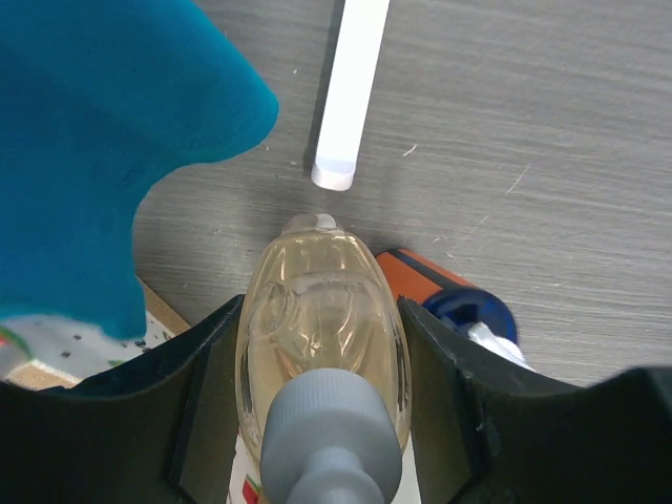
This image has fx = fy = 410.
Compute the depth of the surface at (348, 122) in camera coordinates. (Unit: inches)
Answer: 11.2
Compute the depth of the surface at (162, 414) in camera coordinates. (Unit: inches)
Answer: 2.8
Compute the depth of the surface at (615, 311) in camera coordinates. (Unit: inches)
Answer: 14.1
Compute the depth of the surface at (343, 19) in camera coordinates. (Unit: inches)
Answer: 10.7
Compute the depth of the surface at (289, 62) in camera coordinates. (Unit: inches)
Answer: 11.5
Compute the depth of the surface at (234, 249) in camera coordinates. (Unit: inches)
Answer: 12.2
